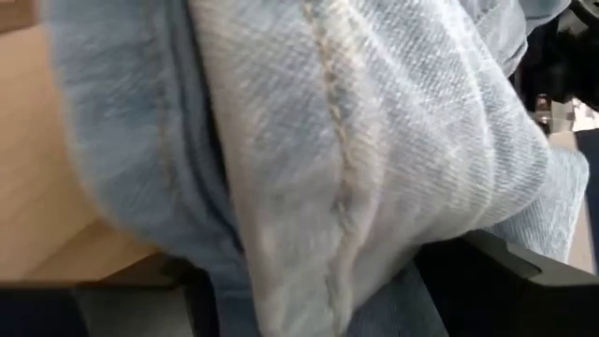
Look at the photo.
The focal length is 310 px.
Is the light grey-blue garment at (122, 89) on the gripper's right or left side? Left
